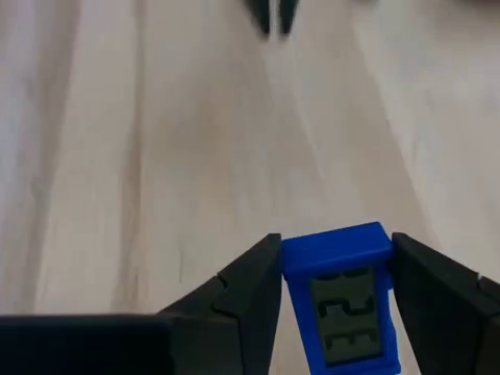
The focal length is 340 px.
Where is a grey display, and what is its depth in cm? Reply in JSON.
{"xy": [341, 291], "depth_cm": 10.1}
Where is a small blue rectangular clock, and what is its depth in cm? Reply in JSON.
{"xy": [334, 260], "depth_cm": 9.9}
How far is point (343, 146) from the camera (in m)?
0.251
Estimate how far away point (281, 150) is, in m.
0.237
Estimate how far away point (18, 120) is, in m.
0.207
